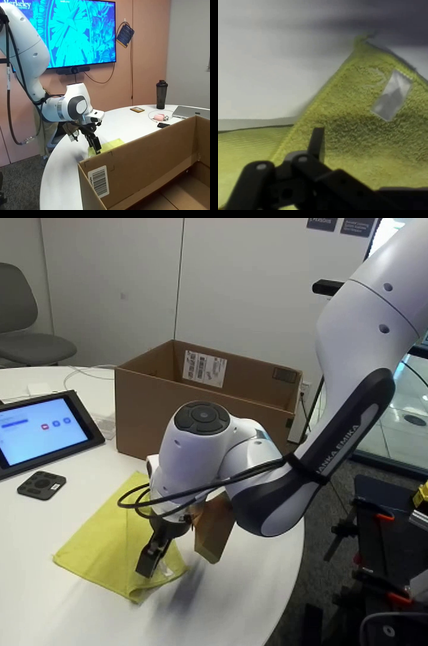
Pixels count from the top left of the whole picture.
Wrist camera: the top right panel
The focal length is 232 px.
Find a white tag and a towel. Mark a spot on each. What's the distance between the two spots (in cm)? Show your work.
White tag: at (392, 95), depth: about 18.3 cm
Towel: at (358, 87), depth: about 18.2 cm
Offset across the image: about 2.7 cm
Depth offset = 18.3 - 18.2 = 0.1 cm
Distance = sqrt(offset across the image^2 + depth offset^2) = sqrt(2.7^2 + 0.1^2) = 2.7 cm
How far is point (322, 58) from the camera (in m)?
0.17
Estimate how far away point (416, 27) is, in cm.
15.9
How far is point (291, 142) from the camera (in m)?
0.20
